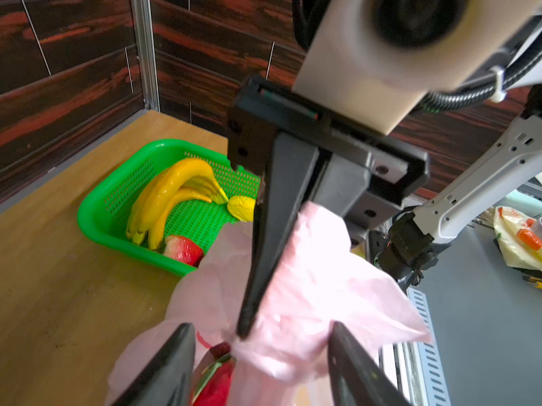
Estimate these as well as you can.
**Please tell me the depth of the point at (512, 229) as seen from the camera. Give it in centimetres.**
61.6 centimetres

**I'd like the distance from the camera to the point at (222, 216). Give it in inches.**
19.6 inches

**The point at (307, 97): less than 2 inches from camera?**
No

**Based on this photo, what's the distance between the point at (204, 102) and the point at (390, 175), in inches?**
27.6 inches

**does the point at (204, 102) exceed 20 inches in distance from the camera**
Yes

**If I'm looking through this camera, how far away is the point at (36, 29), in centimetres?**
37.9 centimetres

